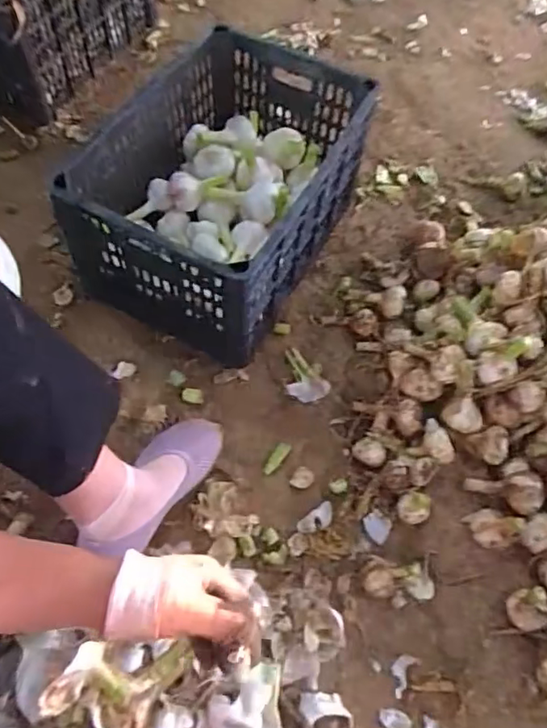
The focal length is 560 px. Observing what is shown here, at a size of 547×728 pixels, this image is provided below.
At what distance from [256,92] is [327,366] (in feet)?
1.651

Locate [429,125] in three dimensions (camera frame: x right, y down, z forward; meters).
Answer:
(0.335, -0.513, 1.198)

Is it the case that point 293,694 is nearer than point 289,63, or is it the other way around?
point 293,694

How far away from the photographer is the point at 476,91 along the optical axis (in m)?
1.327

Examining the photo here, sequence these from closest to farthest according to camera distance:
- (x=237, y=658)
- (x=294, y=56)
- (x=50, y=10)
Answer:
(x=237, y=658) → (x=294, y=56) → (x=50, y=10)

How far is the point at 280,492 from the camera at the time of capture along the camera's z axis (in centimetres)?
77.1

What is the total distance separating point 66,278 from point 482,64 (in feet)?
3.643

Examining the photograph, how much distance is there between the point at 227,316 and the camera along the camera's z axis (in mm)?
771

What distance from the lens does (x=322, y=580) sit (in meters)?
0.714

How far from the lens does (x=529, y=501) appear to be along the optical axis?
742mm

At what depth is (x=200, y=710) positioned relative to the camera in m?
0.613

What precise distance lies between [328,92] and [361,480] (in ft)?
2.055

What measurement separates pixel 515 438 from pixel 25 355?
666mm

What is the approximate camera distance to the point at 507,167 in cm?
114.5

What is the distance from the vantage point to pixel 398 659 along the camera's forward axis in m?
0.687

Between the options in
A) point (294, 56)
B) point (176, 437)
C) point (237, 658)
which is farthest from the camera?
point (294, 56)

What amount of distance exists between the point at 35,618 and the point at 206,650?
13.9 centimetres

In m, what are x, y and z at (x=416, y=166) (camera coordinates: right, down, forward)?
(0.293, -0.404, 1.142)

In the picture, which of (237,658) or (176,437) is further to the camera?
(176,437)

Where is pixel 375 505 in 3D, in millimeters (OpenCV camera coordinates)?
(140, 193, 767)

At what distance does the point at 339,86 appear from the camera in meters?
0.902

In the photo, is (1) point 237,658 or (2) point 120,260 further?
(2) point 120,260

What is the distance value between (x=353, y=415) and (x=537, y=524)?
28.8cm
